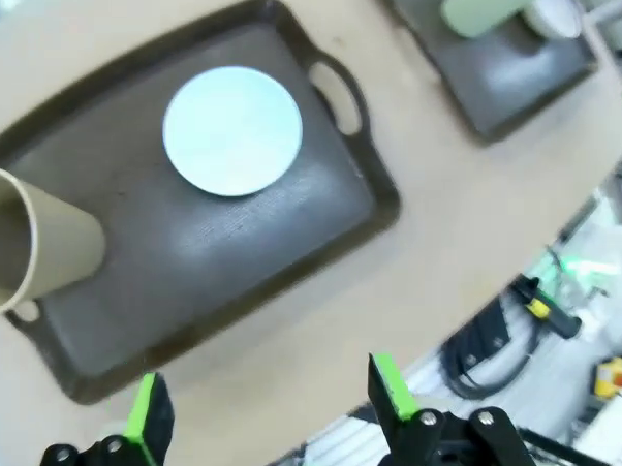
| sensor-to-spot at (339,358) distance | 374 mm |
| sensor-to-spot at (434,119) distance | 406 mm |
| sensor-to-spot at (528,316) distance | 608 mm |
